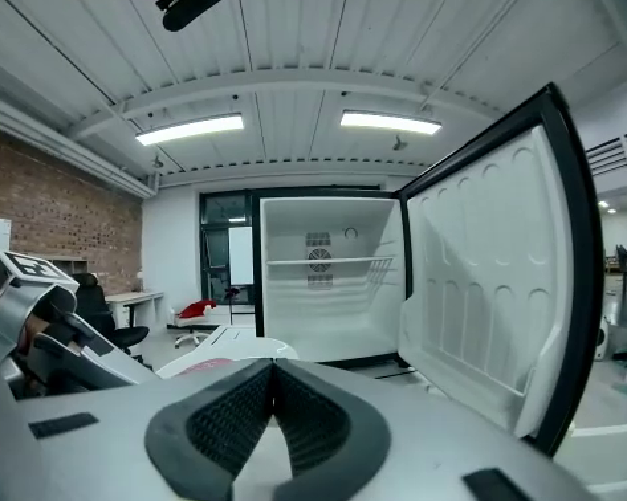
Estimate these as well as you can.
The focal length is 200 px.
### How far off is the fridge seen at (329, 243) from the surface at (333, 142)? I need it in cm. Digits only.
277.2

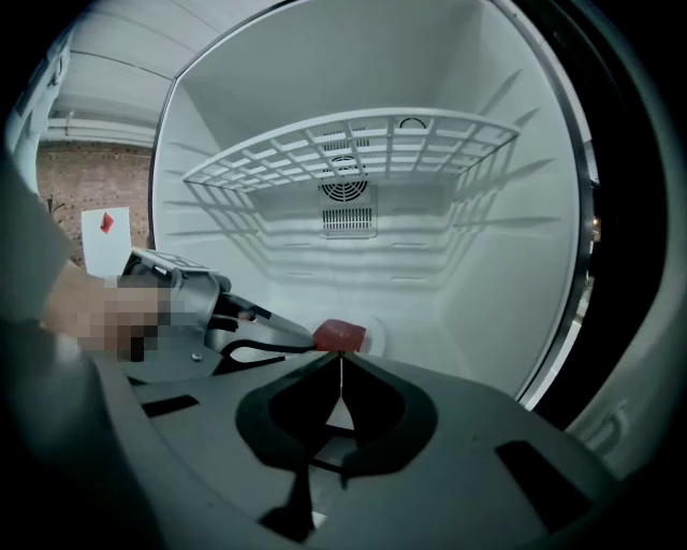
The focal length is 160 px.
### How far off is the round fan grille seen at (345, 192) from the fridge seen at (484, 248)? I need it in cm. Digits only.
21.6

